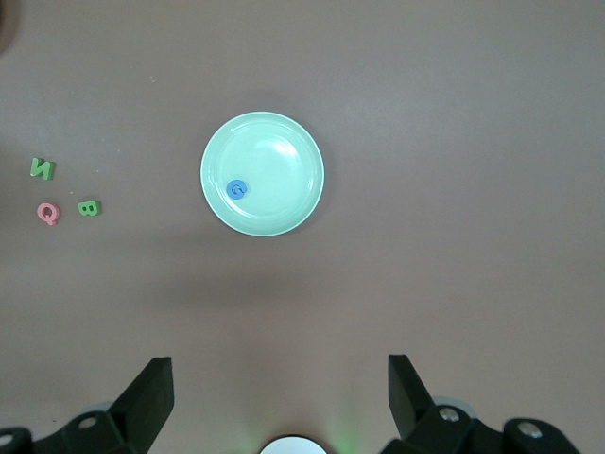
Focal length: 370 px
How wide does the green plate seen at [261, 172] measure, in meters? 0.197 meters
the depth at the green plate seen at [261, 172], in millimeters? 605 millimeters
